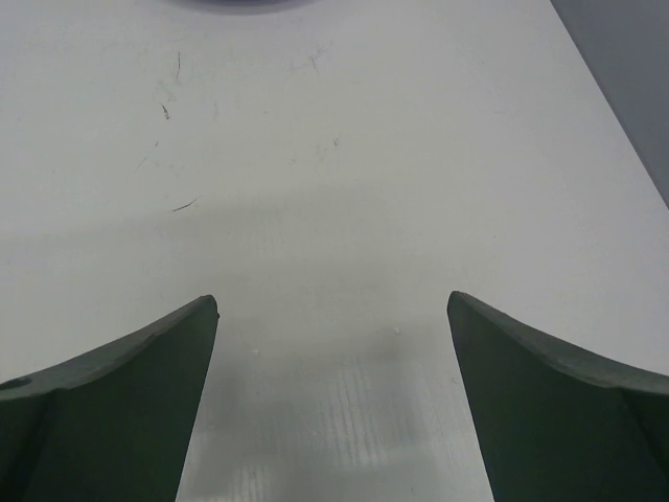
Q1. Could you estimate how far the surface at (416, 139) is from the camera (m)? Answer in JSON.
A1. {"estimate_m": 0.252}

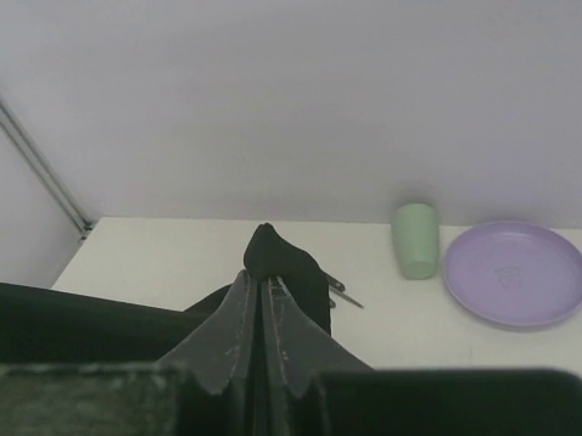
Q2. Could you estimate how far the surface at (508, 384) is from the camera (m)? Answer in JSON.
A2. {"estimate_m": 0.033}

